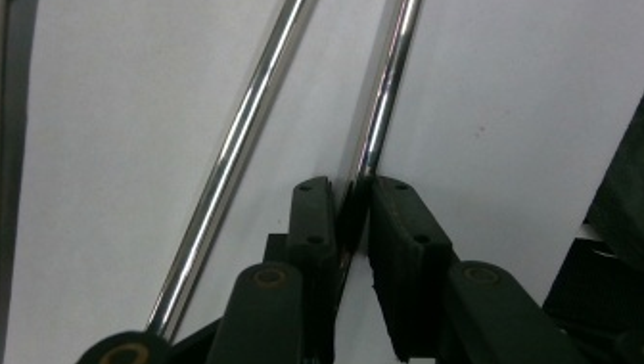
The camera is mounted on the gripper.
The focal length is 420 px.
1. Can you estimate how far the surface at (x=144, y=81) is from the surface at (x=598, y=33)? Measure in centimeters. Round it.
11 cm
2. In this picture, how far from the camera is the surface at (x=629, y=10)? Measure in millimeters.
98 mm
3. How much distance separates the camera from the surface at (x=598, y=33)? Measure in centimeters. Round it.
10 cm
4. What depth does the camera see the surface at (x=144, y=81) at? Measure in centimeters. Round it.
10 cm
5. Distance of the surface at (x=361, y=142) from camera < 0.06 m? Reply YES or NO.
NO
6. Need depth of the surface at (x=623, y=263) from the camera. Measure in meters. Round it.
0.22 m
